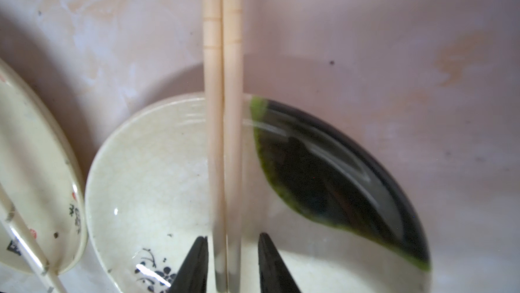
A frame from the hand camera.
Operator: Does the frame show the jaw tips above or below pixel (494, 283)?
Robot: Above
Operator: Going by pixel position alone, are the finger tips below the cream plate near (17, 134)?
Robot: Yes
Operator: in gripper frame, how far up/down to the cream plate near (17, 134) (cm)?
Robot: Up 3.6cm
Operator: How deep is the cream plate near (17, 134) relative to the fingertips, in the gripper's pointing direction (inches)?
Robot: 1.5in
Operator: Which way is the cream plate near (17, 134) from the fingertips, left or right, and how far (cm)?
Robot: Left 12.7cm
